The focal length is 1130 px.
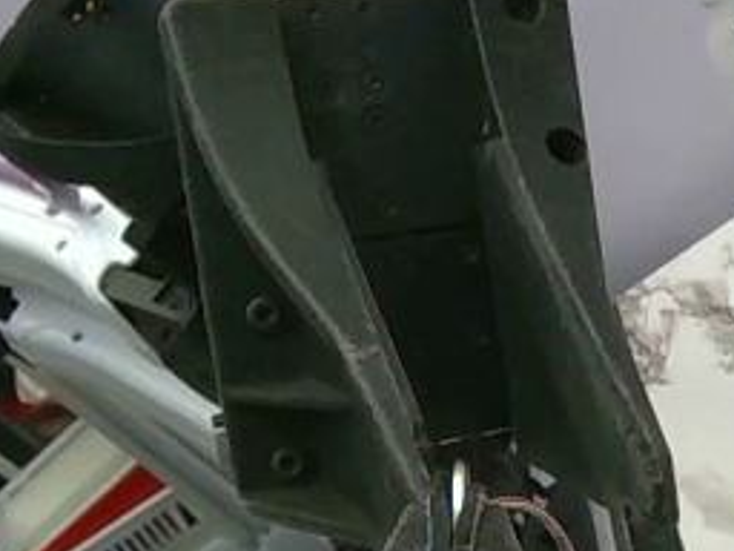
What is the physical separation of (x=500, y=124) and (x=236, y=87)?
5.0cm

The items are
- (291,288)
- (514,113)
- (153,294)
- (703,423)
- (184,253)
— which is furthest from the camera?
(703,423)

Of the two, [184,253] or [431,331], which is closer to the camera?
[431,331]

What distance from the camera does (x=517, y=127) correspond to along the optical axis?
0.218 metres

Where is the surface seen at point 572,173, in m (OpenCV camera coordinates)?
(0.039, -0.019, 0.214)

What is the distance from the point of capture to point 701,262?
0.708m

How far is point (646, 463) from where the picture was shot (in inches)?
6.64

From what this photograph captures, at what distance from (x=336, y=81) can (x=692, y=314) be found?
491 millimetres

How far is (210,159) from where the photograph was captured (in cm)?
20.9

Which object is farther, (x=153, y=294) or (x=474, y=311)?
(x=153, y=294)

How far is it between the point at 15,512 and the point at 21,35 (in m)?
2.126

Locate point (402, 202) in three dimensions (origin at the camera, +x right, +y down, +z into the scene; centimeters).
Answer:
(0.8, -1.5, 23.6)

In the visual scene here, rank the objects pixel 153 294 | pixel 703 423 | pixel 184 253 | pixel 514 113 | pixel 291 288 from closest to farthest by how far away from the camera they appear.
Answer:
1. pixel 291 288
2. pixel 514 113
3. pixel 184 253
4. pixel 153 294
5. pixel 703 423

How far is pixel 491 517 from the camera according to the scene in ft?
0.442

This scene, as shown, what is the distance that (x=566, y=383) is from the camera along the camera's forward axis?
197 millimetres

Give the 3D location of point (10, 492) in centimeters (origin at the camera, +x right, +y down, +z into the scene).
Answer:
(-72.6, 44.8, 237.6)

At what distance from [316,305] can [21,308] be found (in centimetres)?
39.6

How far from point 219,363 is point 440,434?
0.163ft

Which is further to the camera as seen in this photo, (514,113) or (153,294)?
(153,294)

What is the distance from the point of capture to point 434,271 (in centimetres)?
23.7

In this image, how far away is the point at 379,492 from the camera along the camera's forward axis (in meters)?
0.184

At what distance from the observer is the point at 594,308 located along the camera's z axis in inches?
7.49

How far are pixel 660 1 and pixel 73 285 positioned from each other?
41.3 centimetres
